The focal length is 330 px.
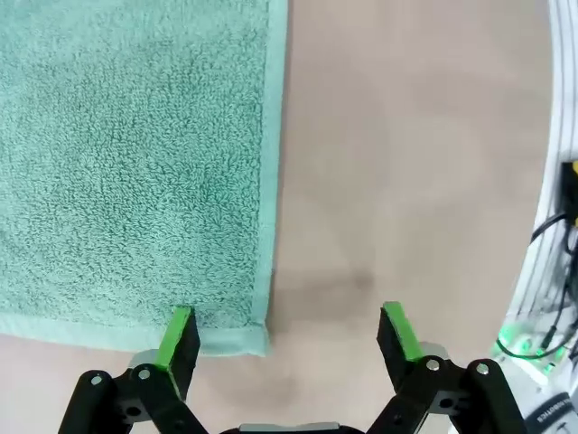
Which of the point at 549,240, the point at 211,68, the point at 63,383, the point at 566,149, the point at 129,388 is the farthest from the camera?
the point at 549,240

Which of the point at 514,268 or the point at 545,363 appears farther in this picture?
the point at 545,363

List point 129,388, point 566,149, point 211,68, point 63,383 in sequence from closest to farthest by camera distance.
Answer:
point 129,388
point 211,68
point 63,383
point 566,149

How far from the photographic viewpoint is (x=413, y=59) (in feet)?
0.409

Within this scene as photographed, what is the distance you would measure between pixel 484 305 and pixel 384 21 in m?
0.166

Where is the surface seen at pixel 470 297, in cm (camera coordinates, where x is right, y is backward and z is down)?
(10.6, -16.8, 4.3)

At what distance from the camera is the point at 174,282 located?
0.143 metres

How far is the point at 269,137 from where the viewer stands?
12.9 cm

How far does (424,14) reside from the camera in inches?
4.67

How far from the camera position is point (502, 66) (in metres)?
0.129

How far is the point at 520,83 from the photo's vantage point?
0.433 feet

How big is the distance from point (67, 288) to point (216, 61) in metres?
0.129

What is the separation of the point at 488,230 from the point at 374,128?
87 millimetres

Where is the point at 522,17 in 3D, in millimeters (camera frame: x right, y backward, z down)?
(129, -120, -113)

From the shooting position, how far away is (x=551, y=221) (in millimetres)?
324

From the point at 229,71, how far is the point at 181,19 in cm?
3.1

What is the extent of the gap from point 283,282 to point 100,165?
9.7 centimetres

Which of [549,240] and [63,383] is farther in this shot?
[549,240]

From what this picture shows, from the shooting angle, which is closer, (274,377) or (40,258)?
(40,258)

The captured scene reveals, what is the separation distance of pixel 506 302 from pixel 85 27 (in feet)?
0.895

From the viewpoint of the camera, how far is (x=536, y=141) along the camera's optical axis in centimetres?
14.3

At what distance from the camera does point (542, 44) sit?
12.6 centimetres

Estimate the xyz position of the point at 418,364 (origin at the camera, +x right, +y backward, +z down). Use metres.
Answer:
(0.043, -0.095, 0.047)
